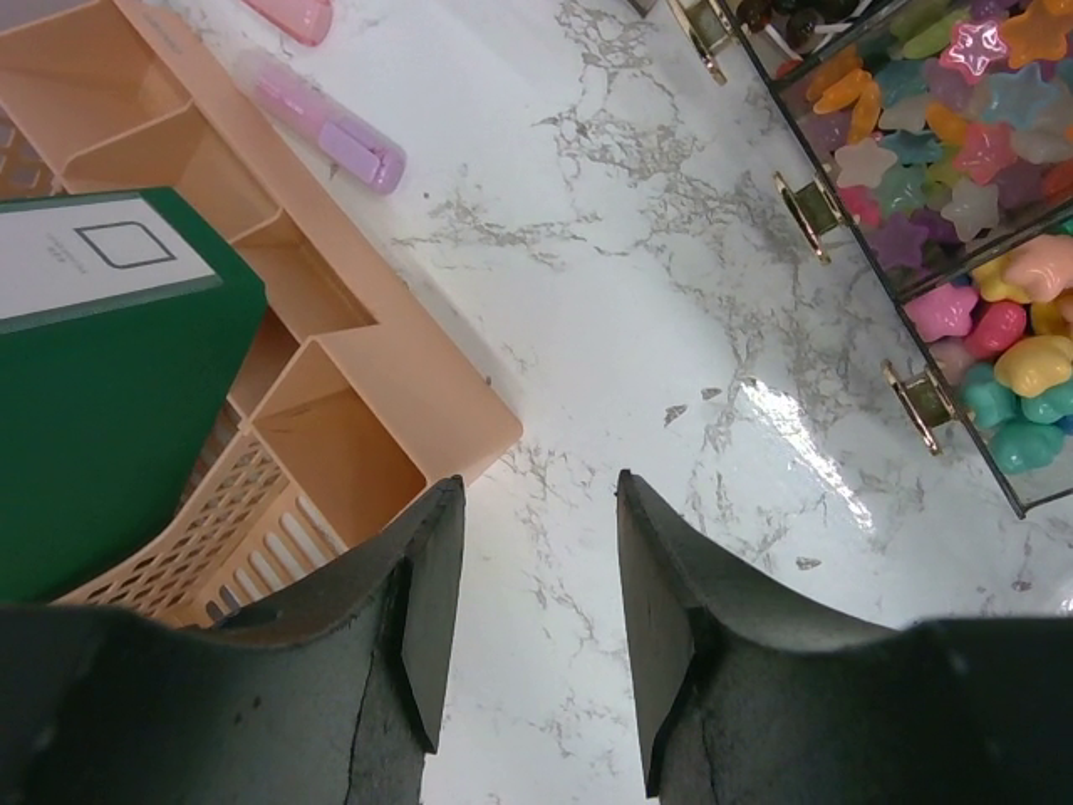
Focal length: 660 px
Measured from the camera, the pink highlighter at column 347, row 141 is 34 centimeters away.
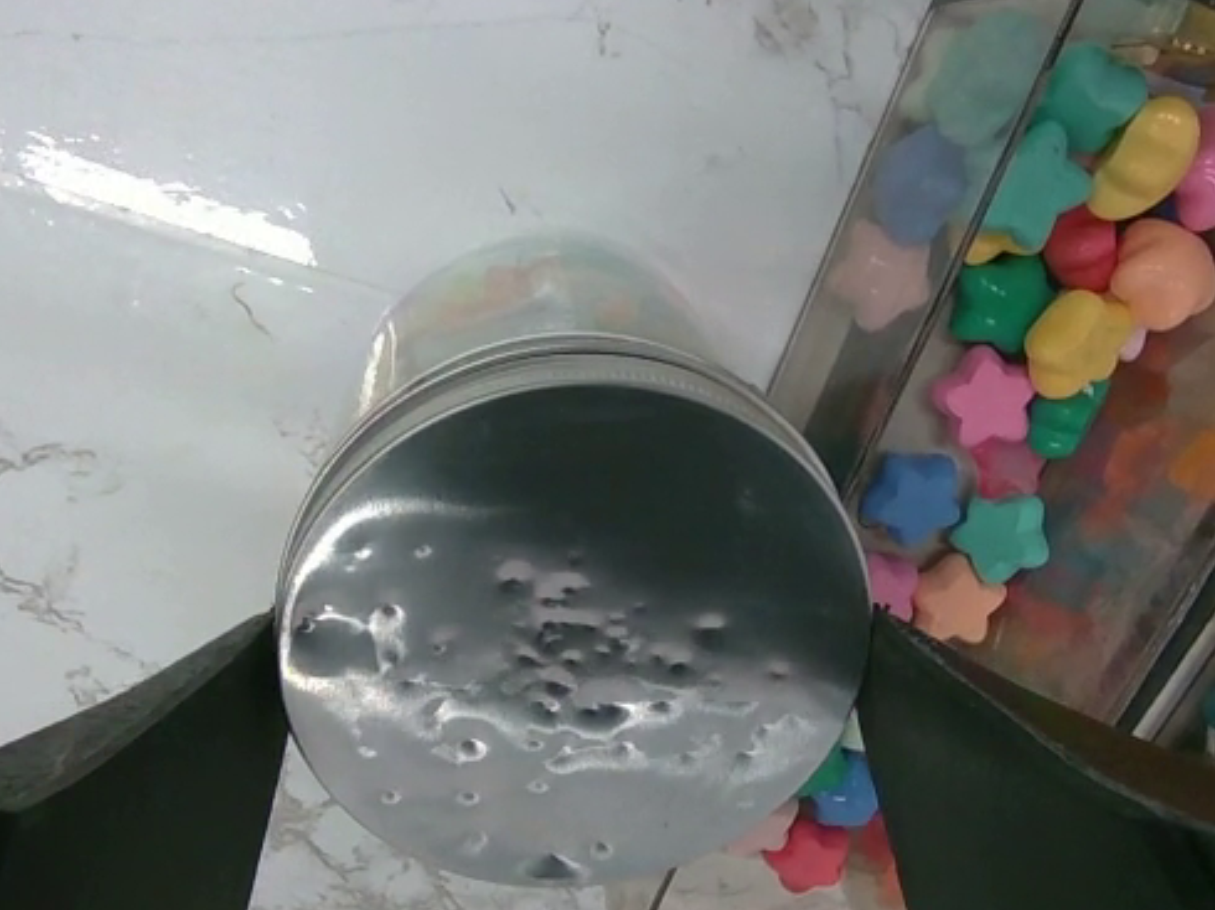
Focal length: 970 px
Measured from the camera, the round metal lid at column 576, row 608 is 13 centimeters away.
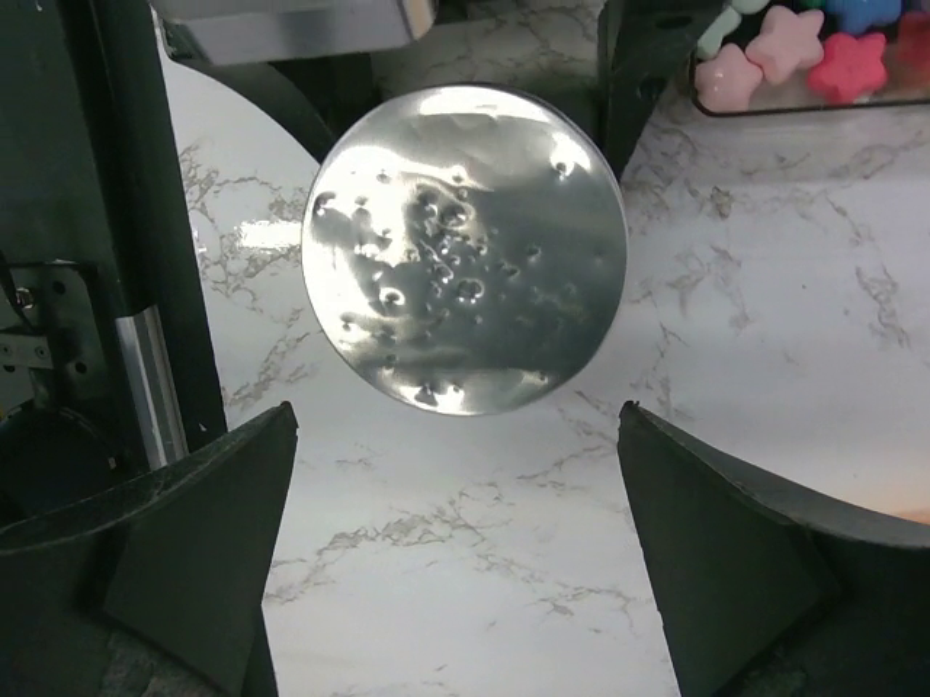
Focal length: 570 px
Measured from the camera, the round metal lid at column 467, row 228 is 14 centimeters away.
